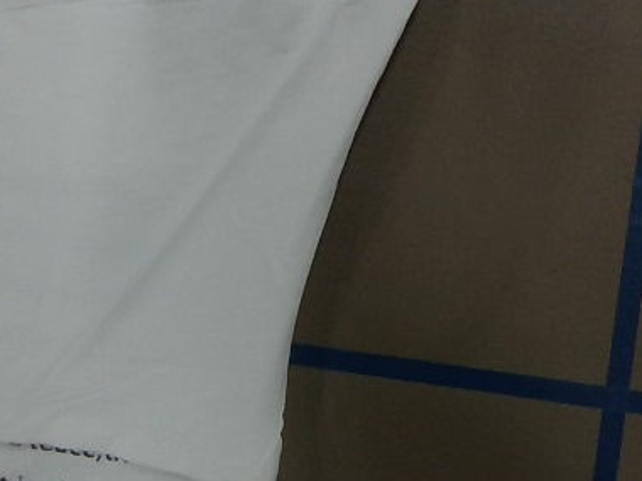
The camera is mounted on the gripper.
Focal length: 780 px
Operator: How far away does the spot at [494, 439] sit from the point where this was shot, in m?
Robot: Approximately 0.342 meters
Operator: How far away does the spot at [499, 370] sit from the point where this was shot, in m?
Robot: Approximately 0.340 meters
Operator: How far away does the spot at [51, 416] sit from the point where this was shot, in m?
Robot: Approximately 0.369 meters
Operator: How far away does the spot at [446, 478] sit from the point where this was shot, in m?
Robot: Approximately 0.346 meters
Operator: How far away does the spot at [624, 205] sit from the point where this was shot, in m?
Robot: Approximately 0.328 meters
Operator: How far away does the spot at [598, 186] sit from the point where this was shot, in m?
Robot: Approximately 0.329 meters
